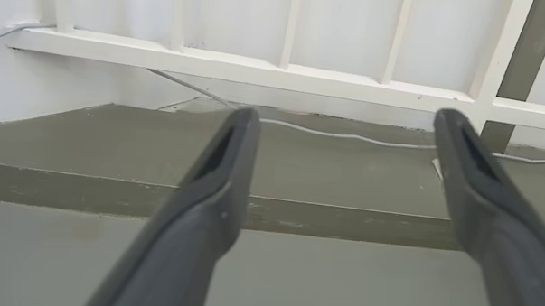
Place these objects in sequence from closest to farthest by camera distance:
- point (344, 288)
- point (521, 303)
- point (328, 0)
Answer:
1. point (521, 303)
2. point (344, 288)
3. point (328, 0)

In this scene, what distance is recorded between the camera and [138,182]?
0.776m

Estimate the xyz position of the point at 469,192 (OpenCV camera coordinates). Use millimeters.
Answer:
(37, 8, 82)

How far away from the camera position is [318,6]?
0.963 meters

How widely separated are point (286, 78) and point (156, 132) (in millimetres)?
289

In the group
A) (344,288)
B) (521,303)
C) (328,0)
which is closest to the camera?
(521,303)

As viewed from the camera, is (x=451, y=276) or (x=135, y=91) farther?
(x=135, y=91)

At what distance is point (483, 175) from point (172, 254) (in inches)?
2.30

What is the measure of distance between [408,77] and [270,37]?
1.142ft

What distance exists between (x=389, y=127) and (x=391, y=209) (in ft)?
1.008

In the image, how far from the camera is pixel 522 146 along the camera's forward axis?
1.037 meters

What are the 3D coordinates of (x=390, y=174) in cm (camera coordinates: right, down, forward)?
(23.8, 4.4, 88.2)

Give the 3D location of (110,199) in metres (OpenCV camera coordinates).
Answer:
(-0.268, 0.076, 0.794)

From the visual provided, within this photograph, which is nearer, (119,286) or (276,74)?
(119,286)

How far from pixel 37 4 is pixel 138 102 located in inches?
11.19

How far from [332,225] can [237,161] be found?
73.0 centimetres

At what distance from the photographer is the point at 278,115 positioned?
3.378ft

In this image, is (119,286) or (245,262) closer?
(119,286)

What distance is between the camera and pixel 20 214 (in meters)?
0.787

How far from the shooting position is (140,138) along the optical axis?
87.9cm

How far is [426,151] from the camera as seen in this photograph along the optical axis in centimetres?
97.9

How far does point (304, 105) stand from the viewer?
106.7 cm

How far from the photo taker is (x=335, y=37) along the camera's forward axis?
100.0cm
